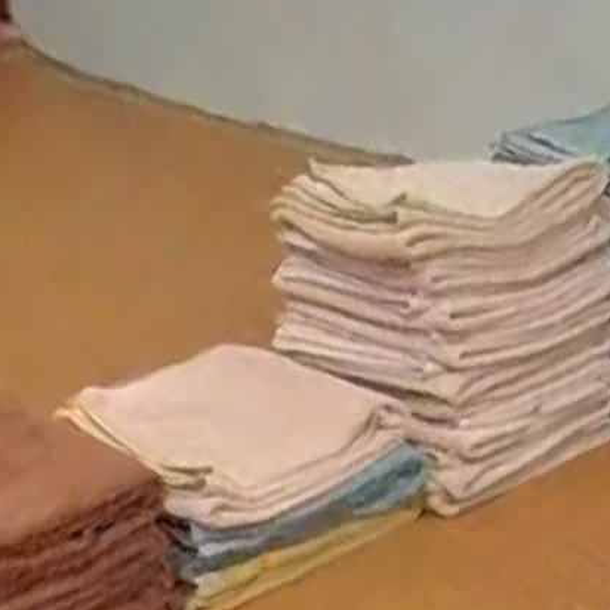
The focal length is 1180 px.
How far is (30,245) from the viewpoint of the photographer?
169.0 cm

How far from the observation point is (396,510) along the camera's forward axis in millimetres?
709

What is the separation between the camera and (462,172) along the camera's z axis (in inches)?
32.06

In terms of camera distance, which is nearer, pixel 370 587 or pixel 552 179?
pixel 370 587

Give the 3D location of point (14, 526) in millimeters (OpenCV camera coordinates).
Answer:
(-134, 103, 551)

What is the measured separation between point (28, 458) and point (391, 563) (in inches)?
8.47

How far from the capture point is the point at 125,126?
1712mm

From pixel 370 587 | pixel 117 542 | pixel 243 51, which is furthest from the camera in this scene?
pixel 243 51

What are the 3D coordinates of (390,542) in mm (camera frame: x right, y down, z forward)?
(50, 141, 690)

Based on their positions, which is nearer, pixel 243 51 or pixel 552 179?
pixel 552 179

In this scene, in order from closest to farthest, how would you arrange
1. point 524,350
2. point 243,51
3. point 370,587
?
1. point 370,587
2. point 524,350
3. point 243,51

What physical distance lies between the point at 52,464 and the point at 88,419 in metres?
0.12

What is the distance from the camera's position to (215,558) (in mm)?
638

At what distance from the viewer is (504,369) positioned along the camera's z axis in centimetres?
73.9

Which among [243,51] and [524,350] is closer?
[524,350]

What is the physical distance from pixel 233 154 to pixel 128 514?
1094 mm

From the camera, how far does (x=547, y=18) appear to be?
997 millimetres

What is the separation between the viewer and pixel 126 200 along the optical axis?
1.68 meters

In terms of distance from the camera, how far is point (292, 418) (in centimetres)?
71.3

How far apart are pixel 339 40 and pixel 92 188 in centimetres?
41.0

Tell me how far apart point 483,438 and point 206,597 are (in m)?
0.20

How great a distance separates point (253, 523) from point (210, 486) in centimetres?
3.5

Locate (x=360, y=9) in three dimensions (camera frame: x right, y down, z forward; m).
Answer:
(0.067, -0.343, 1.429)
